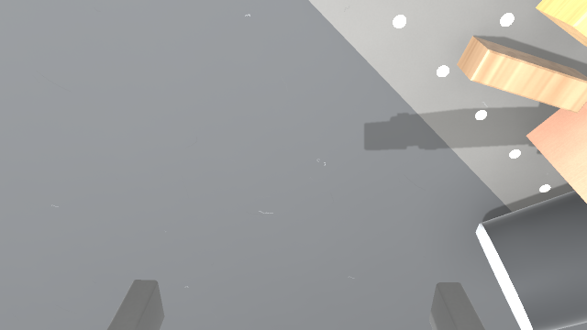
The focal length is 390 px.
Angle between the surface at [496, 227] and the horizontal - 74°
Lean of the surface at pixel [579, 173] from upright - 0°
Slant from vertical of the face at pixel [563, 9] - 0°
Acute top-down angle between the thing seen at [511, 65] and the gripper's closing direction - 16°
